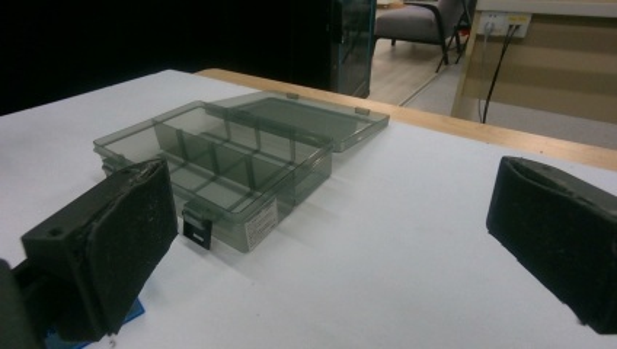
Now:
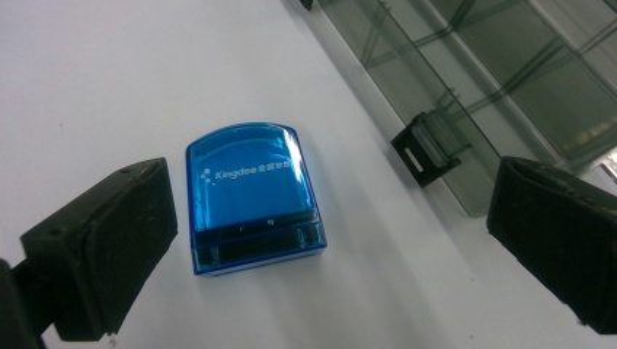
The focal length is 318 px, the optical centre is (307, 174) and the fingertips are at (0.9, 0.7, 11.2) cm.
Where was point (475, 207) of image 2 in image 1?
[245, 246]
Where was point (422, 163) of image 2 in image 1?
[201, 235]
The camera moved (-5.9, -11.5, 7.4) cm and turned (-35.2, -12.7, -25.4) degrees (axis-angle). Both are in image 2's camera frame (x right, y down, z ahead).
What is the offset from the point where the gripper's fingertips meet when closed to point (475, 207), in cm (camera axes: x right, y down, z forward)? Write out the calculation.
Same point in image 1: (245, 246)
Lens distortion: small
Without the rotation = (245, 246) rotated by (35.2, 12.7, 25.4) degrees = (334, 29)
Parallax in y = 29 - 207 = -178 px
Pixels from centre = 29 - 174 = -145 px
Depth = (focal length · move down - pixels from centre · move ahead) / parallax = (318 · (-11.5) - (-145) · 7.4) / (-178) = (-3657 - (-1073)) / (-178) = -2584 / (-178) = 14.5 cm
Right of the camera = (x - centre x) · depth / focal length = (475 - 307) · 14.5 / 318 = 7.7 cm
Down from the camera = (y - centre y) · depth / focal length = (207 - 174) · 14.5 / 318 = 1.5 cm
From the fingertips = (right, down, depth) - fingertips = (7.7, 1.5, 14.5) - (0.9, 0.7, 11.2) = (6.8, 0.8, 3.3) cm
Between the fingers? no
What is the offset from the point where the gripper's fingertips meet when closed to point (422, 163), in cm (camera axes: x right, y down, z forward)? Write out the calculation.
Same point in image 1: (201, 235)
Lens distortion: small
Without the rotation = (201, 235) rotated by (35.2, 12.7, 25.4) degrees = (297, -3)
Parallax in y = -3 - 163 = -166 px
Pixels from centre = -3 - 174 = -177 px
Depth = (focal length · move down - pixels from centre · move ahead) / parallax = (318 · (-11.5) - (-177) · 7.4) / (-166) = (-3657 - (-1309.8)) / (-166) = -2347.2 / (-166) = 14.1 cm
Right of the camera = (x - centre x) · depth / focal length = (422 - 307) · 14.1 / 318 = 5.1 cm
Down from the camera = (y - centre y) · depth / focal length = (163 - 174) · 14.1 / 318 = -0.5 cm
From the fingertips = (right, down, depth) - fingertips = (5.1, -0.5, 14.1) - (0.9, 0.7, 11.2) = (4.2, -1.2, 2.9) cm
Between the fingers? no
